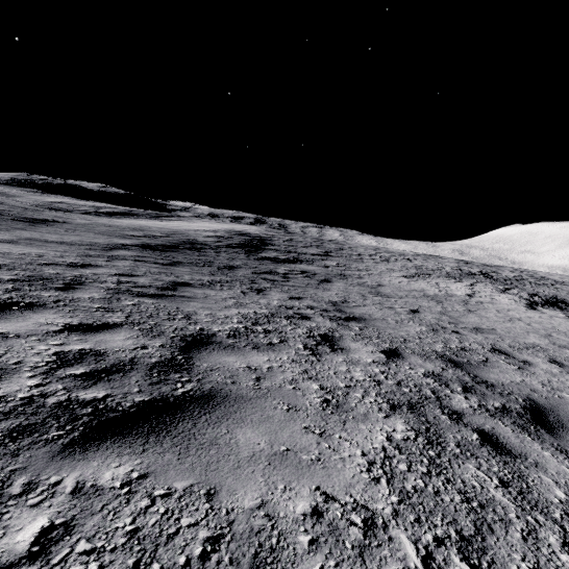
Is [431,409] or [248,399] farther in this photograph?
[431,409]

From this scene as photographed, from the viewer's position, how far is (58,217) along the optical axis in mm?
17977

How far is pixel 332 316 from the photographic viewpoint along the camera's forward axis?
7514 mm

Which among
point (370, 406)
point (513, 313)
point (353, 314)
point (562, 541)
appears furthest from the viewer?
point (513, 313)

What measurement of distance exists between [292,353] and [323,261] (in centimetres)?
1685

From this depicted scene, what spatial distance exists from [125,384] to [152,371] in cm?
33

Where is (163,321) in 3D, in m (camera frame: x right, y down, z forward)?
(-1.63, 0.50, 4.54)

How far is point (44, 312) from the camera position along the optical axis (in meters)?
3.93

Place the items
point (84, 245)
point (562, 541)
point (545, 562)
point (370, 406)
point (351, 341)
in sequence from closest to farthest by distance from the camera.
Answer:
point (545, 562)
point (562, 541)
point (370, 406)
point (351, 341)
point (84, 245)

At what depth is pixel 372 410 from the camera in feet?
9.98

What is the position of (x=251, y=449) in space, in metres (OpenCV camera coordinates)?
(-0.20, 1.03, 2.12)

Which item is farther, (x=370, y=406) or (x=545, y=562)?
(x=370, y=406)

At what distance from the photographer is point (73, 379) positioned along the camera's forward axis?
254cm

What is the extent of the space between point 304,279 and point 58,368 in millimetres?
11127

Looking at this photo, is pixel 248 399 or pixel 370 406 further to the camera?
pixel 370 406

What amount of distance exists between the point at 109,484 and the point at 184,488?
35 centimetres

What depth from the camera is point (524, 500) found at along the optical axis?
216 cm

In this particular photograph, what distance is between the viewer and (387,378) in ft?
13.0

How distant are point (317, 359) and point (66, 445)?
287cm

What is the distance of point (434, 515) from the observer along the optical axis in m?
1.86

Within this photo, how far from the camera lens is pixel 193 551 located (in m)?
1.38

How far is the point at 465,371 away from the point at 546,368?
94.4 inches

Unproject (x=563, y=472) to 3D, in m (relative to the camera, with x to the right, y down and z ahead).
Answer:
(2.19, 1.48, 2.61)
